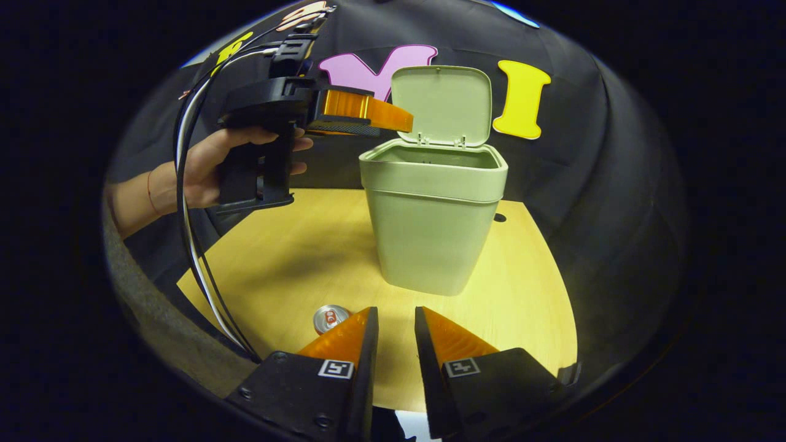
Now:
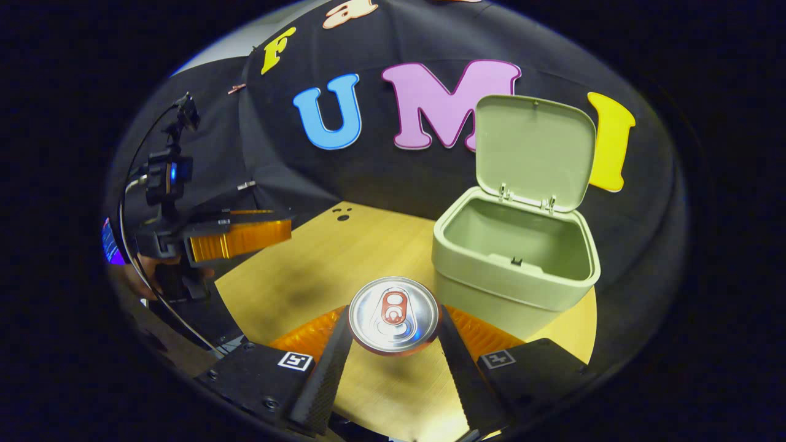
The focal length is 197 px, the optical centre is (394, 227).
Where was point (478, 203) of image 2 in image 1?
[400, 151]
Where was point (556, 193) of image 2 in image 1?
[466, 133]
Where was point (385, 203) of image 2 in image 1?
[324, 182]
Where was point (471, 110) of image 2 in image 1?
[393, 86]
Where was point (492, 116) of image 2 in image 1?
[404, 83]
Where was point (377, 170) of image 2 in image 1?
[315, 151]
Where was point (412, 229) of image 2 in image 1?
[352, 200]
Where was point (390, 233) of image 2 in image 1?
[332, 206]
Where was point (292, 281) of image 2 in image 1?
[250, 261]
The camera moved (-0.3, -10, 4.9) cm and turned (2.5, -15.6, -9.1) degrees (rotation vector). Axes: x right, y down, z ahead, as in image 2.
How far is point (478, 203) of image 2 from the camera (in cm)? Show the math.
Match in image 1: (400, 151)
Lens distortion: too large to triangulate
Depth by eye ≈ 31.1 cm
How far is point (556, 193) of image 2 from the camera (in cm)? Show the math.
Match in image 1: (466, 133)
Lens distortion: too large to triangulate
Depth by eye ≈ 22.5 cm
